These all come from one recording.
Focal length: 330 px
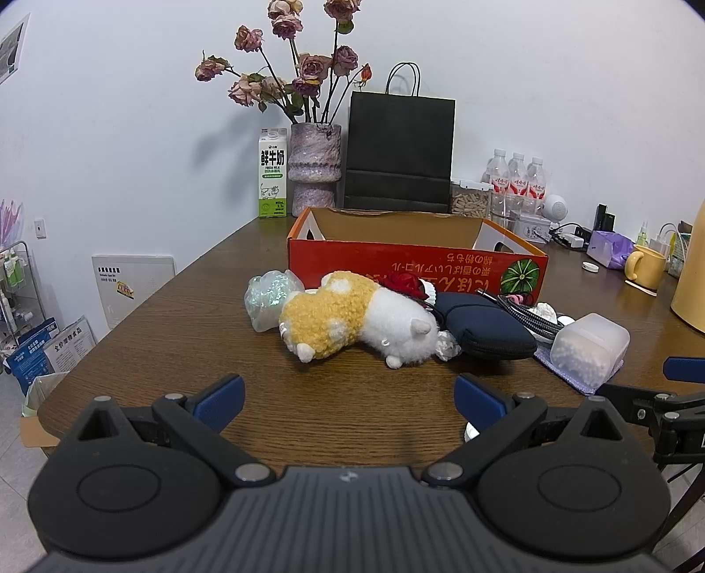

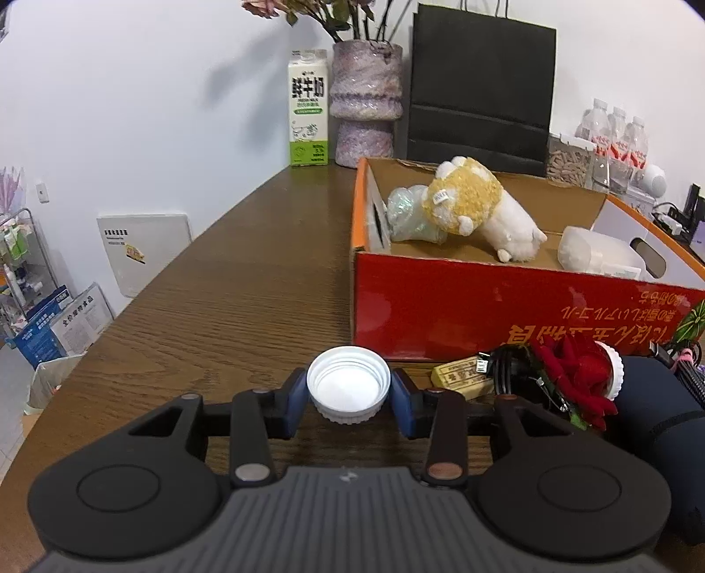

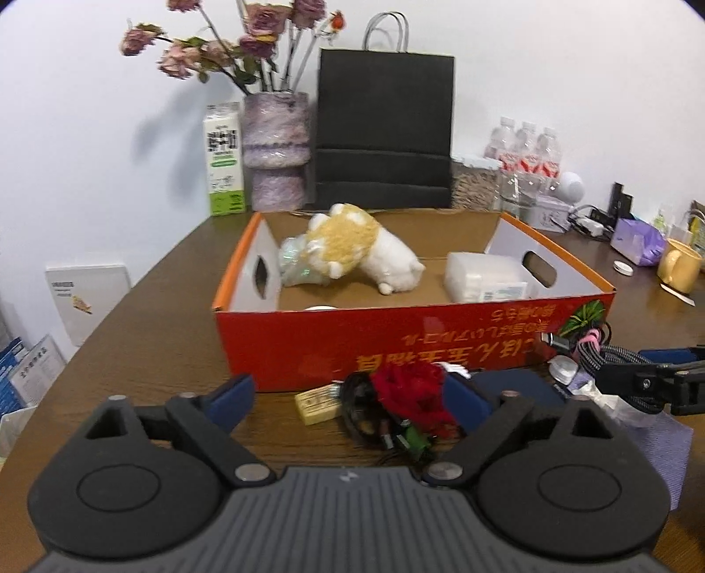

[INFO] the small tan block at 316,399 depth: 211 millimeters
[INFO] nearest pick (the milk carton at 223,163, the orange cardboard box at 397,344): the orange cardboard box
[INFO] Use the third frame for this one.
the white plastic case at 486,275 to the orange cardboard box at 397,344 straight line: 160 millimeters
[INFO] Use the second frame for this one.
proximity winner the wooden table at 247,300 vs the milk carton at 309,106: the wooden table
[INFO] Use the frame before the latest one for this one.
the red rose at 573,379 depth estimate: 126 millimeters
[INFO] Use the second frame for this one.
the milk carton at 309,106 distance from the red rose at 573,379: 593 millimeters
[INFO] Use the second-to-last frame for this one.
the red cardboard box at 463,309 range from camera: 162 millimeters
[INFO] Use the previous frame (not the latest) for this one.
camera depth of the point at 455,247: 317 millimeters
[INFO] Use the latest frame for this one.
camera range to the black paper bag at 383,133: 556 millimeters
